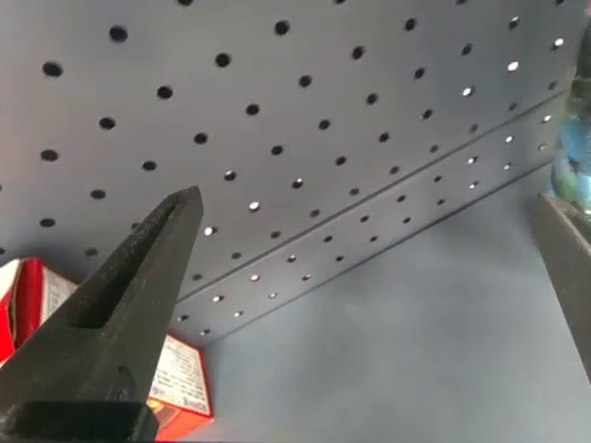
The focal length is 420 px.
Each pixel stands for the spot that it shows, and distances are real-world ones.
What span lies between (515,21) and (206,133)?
15.1 centimetres

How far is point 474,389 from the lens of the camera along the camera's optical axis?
0.711 ft

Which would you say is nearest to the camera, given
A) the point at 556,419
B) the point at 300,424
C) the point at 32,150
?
the point at 32,150

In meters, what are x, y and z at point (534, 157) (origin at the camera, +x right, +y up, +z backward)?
(0.158, 0.042, -0.266)

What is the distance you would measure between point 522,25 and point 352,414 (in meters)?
0.218

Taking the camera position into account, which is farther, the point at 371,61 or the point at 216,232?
the point at 216,232

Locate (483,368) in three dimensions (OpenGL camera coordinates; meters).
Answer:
(0.103, -0.080, -0.221)

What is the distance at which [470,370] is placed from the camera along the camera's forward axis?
8.76 inches

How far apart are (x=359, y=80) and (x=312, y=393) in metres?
0.176

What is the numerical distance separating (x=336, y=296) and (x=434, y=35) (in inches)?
6.51

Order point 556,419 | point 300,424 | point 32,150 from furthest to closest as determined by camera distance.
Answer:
point 300,424, point 556,419, point 32,150

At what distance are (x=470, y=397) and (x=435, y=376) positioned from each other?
0.068ft

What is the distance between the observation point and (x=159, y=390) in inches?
8.74

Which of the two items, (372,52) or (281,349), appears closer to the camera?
(372,52)

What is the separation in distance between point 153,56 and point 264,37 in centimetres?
4.0

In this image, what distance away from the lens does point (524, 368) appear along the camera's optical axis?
213mm

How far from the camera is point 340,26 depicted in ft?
0.544

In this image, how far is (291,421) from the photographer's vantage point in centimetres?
24.3

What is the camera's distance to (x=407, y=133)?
0.712 ft

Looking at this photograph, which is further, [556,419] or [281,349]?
[281,349]

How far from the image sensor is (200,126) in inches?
7.00

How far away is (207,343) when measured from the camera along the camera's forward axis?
287mm

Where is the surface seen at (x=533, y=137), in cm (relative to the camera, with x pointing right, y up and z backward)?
(14.8, 5.3, -25.1)
